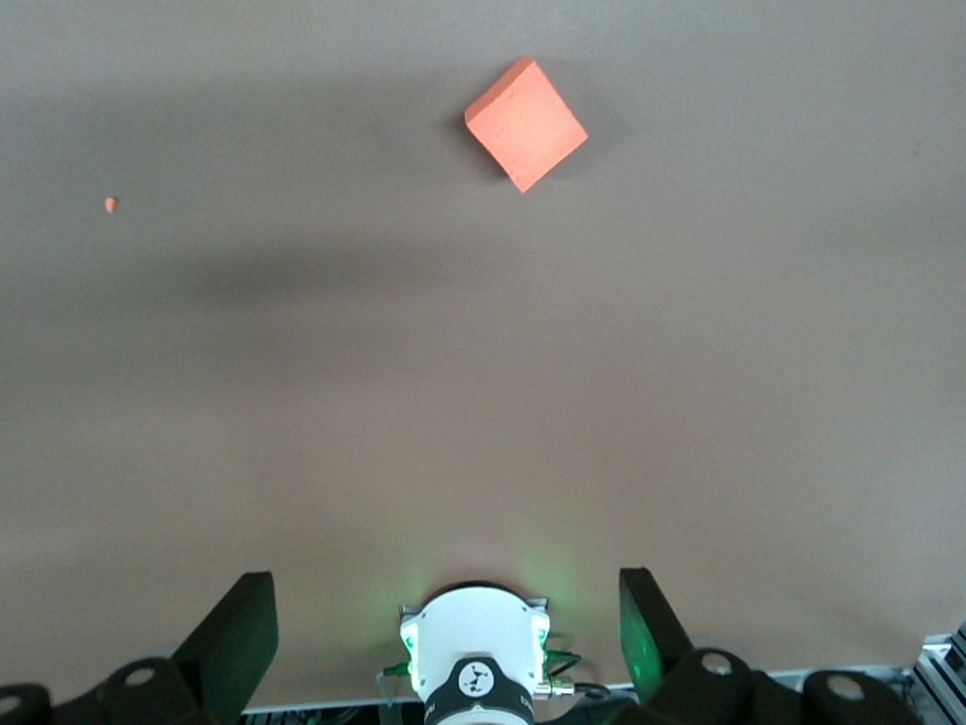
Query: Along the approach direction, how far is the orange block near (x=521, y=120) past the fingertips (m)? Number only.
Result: 0.250
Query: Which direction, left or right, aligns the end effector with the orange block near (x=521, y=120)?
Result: right
